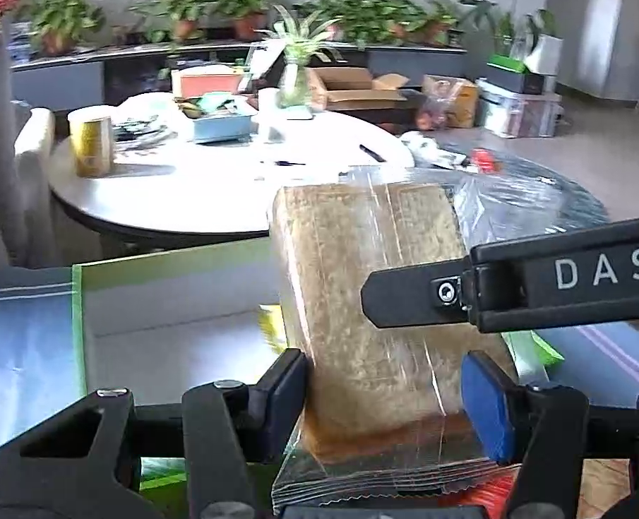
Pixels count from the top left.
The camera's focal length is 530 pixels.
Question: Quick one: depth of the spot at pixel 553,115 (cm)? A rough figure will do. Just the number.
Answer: 279

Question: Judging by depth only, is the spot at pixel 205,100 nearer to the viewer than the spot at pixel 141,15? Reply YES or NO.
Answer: YES

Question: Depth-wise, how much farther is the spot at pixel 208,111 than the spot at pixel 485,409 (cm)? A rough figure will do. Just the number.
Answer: 100

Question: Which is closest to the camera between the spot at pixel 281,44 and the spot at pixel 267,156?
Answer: spot at pixel 267,156

